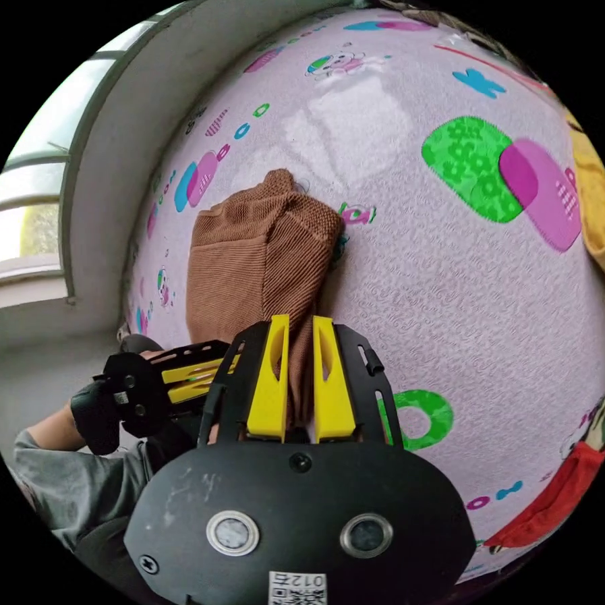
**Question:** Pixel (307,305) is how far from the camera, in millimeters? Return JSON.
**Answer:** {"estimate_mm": 179}

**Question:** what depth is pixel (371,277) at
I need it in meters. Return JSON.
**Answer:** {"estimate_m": 0.172}

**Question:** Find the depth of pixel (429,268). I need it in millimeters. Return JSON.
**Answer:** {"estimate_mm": 144}

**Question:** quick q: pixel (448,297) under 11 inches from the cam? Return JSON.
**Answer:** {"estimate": true}

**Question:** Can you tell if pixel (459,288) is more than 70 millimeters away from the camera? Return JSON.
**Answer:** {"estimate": true}

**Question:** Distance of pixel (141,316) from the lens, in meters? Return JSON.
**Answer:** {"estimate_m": 0.651}

